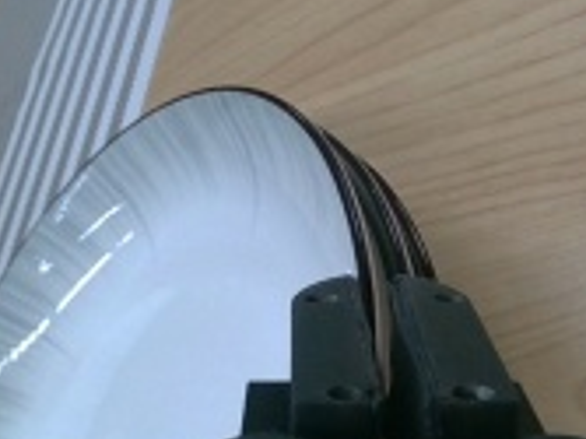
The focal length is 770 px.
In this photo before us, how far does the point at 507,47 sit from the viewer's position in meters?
0.192

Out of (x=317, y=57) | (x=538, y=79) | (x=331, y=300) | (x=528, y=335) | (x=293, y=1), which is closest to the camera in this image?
(x=331, y=300)

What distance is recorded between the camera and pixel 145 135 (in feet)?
0.664

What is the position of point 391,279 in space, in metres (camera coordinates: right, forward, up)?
(0.015, 0.113, -0.009)

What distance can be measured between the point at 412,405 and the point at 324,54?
18.5 cm

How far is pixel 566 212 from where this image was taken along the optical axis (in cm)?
15.8

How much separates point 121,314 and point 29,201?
0.612 feet

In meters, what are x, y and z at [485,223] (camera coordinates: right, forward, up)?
(0.043, 0.172, -0.001)

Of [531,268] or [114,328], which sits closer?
[531,268]

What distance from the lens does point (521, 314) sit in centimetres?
15.4

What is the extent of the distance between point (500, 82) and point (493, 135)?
15 mm

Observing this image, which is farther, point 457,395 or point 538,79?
point 538,79

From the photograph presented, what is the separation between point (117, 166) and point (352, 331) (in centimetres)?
13.9

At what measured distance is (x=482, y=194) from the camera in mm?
176

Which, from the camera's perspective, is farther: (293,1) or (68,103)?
(68,103)

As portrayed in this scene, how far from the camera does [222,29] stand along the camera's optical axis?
1.027 ft

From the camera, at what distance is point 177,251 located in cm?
21.0

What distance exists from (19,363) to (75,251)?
0.040 metres

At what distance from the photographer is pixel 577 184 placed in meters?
0.159

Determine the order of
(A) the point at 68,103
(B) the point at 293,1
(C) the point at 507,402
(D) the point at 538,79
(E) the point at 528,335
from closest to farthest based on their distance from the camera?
(C) the point at 507,402
(E) the point at 528,335
(D) the point at 538,79
(B) the point at 293,1
(A) the point at 68,103

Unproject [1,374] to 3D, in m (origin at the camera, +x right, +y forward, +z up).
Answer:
(-0.089, 0.231, -0.047)

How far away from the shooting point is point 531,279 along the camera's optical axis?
15.6cm

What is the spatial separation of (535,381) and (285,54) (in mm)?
158
